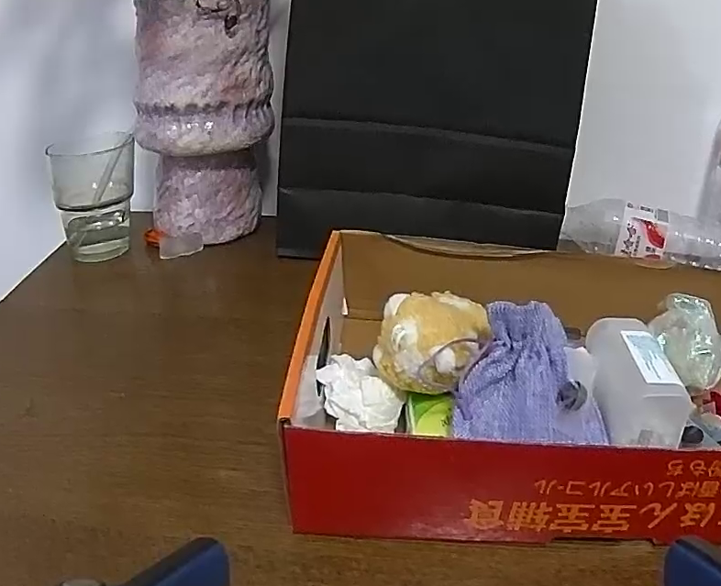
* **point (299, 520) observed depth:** 32.7 cm
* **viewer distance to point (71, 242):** 61.7 cm
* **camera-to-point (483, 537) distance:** 32.4 cm
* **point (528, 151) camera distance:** 57.2 cm
